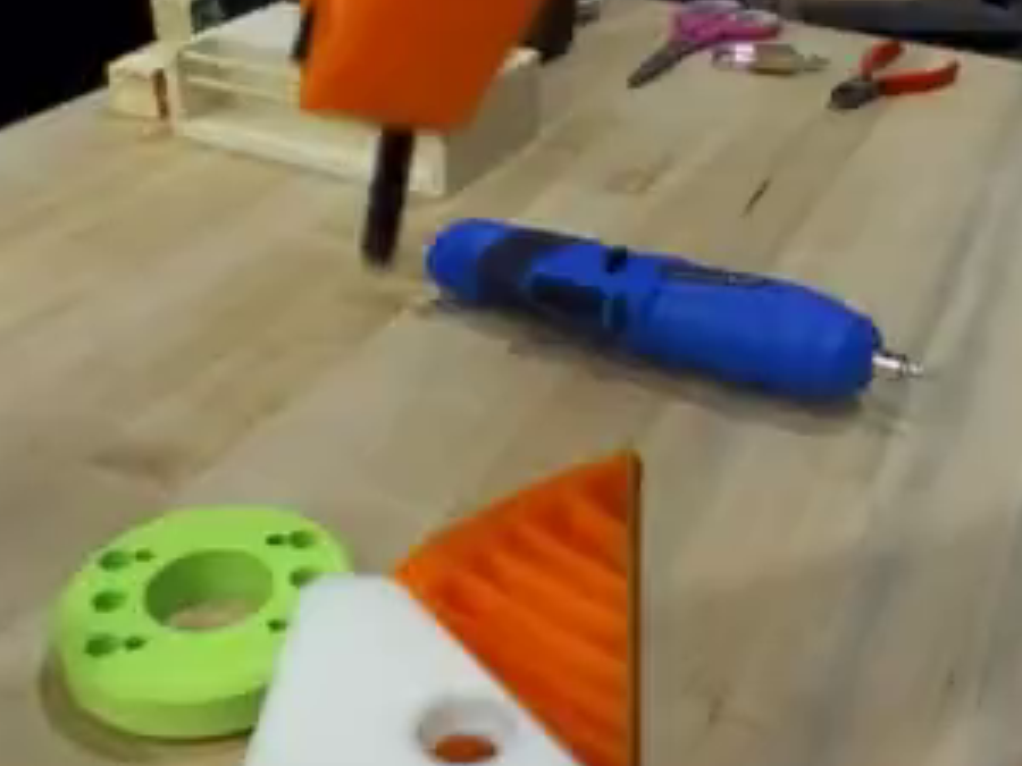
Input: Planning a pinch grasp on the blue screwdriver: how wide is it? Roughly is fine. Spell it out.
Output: four centimetres
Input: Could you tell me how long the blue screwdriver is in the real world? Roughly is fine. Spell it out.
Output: twenty-two centimetres
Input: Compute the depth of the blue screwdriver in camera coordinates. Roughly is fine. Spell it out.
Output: fifty centimetres
